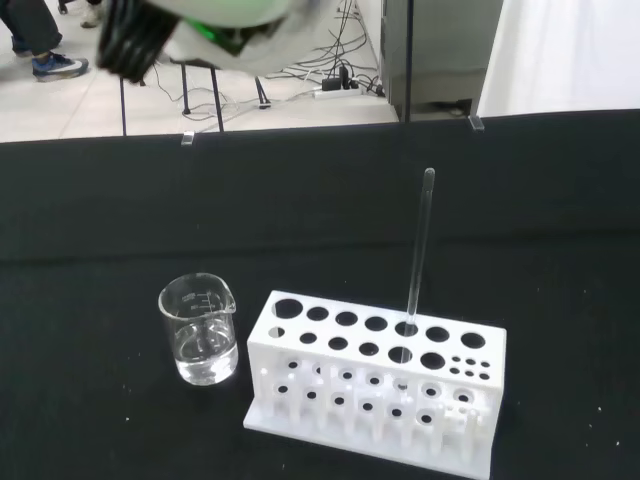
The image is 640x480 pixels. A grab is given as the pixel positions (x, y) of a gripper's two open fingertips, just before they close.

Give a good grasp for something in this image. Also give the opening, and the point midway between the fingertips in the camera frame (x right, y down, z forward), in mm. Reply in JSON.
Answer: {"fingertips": [[152, 326], [243, 305]], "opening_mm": 90, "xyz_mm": [-124, 75, 612]}

